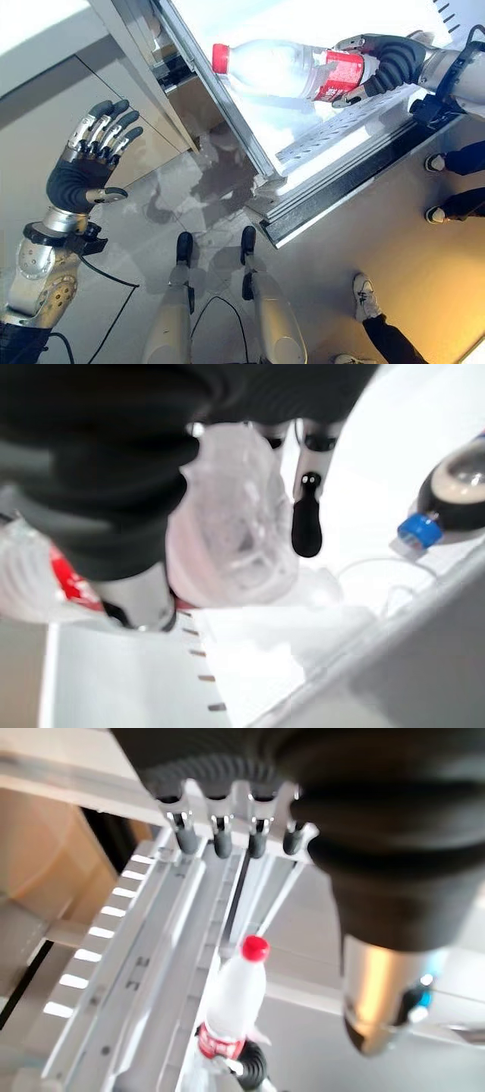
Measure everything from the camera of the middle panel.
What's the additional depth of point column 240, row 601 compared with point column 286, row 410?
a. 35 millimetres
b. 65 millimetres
a. 35 millimetres
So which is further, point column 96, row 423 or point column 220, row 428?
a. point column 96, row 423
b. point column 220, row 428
b. point column 220, row 428
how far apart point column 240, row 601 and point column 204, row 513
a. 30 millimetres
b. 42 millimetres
b. 42 millimetres
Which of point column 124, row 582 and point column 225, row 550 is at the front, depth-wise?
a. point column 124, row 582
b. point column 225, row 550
a. point column 124, row 582
